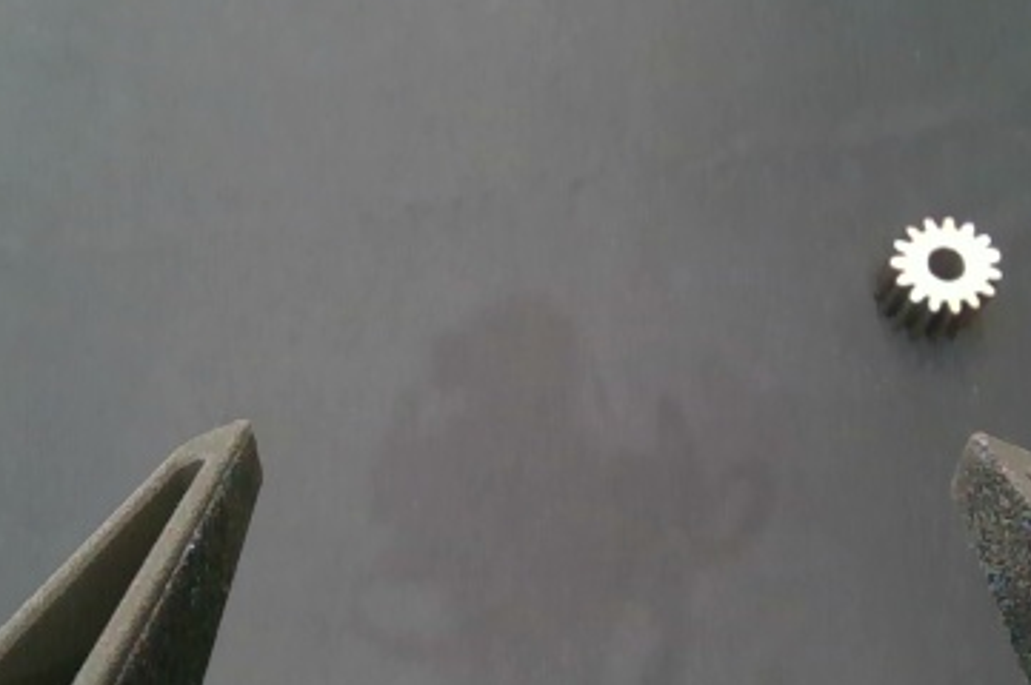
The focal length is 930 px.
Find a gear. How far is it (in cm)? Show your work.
Pixel: (941, 275)
Opposite edges: (912, 327), (968, 224)
Apparent span = sqrt((968 - 912)^2 + (327 - 224)^2) = 117 px
Real span ≈ 4.5 cm
Depth = focal length * real span / apparent span = 930 * 4.5 / 117 = 35.8 cm
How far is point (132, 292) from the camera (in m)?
0.406
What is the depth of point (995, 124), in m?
0.409
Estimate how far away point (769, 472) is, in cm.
37.1
